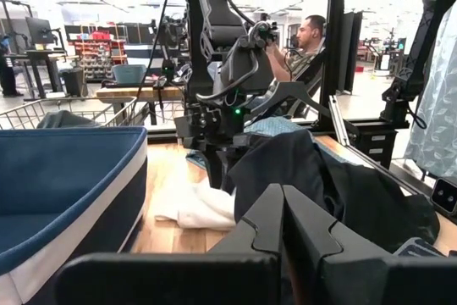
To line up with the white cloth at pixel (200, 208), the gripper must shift left.
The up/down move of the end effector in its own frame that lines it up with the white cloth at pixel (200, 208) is 18.9cm down.
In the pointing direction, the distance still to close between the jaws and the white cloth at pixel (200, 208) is 31.1cm.
